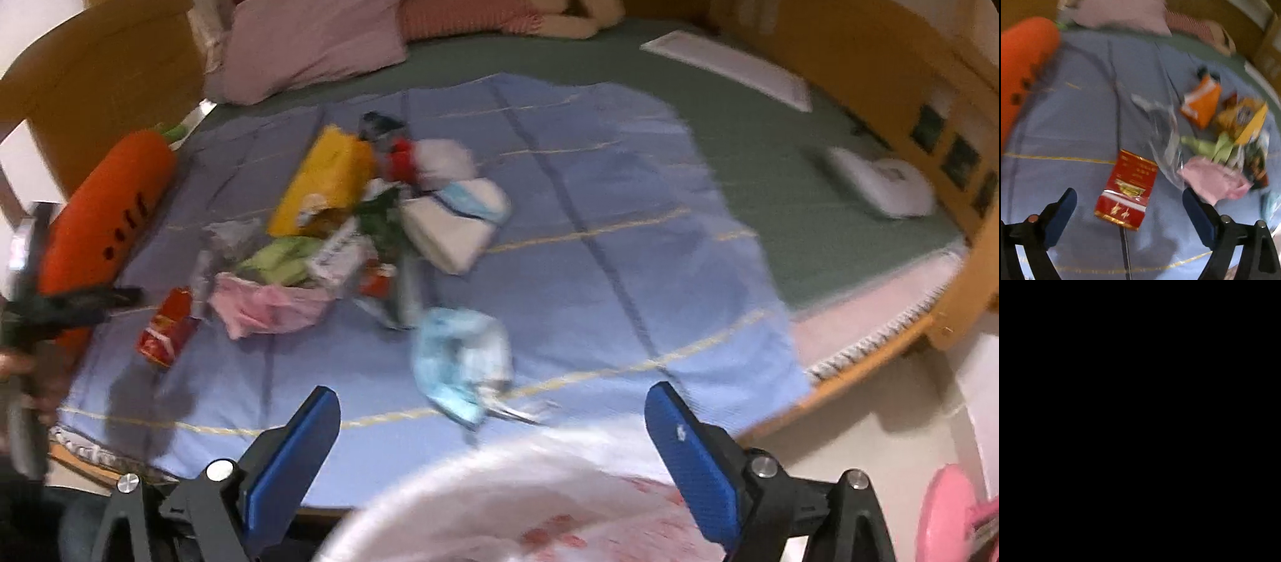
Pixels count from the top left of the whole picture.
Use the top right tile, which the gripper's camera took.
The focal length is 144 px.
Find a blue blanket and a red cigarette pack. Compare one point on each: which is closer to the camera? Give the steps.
Blue blanket: at (1069, 131), depth ≈ 21.5 cm
Red cigarette pack: at (1127, 190), depth ≈ 17.1 cm
Depths: 17.1 < 21.5
Closer: red cigarette pack
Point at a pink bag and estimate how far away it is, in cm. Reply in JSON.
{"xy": [1212, 180], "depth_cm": 17.7}
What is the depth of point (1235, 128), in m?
0.199
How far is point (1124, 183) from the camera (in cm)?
17.4
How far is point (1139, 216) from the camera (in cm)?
15.8
